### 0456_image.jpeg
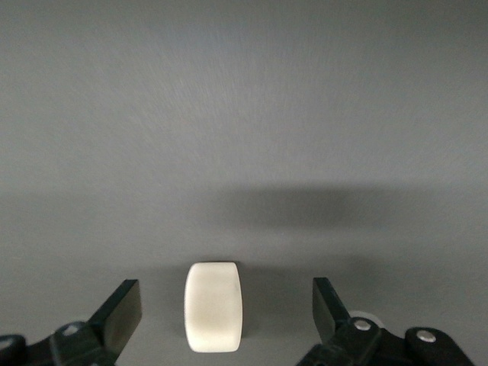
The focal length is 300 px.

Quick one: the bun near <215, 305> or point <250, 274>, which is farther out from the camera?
Point <250, 274>.
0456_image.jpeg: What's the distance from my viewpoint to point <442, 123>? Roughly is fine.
0.20 metres.
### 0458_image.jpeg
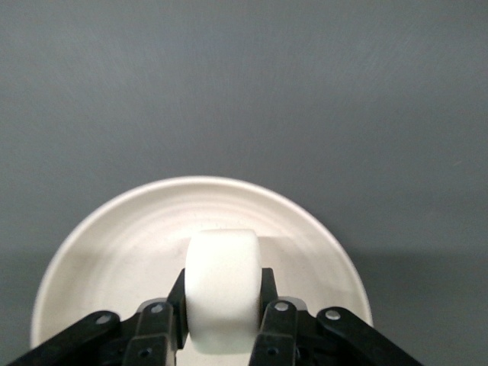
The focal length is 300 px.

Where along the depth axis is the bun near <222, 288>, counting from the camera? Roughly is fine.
0.13 metres.
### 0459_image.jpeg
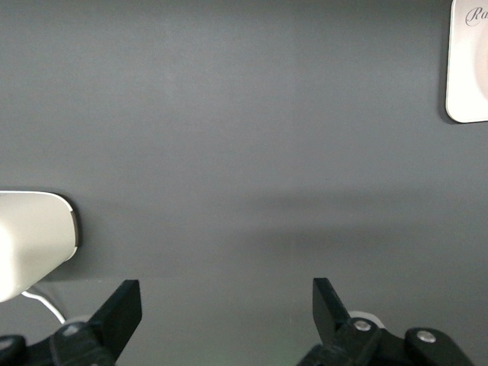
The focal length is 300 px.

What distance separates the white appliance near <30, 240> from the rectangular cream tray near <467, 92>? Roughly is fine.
0.75 metres.
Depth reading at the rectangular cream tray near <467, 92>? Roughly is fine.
0.51 metres.
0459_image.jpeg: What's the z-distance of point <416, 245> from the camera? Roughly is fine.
0.57 metres.
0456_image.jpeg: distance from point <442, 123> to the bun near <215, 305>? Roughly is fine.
0.20 metres.
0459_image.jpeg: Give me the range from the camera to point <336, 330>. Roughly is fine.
0.11 metres.
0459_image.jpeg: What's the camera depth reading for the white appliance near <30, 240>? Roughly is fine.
0.43 metres.
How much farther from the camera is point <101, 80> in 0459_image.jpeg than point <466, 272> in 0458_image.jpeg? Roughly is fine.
0.31 metres.
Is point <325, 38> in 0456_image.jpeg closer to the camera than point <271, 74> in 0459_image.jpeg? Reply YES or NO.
YES.
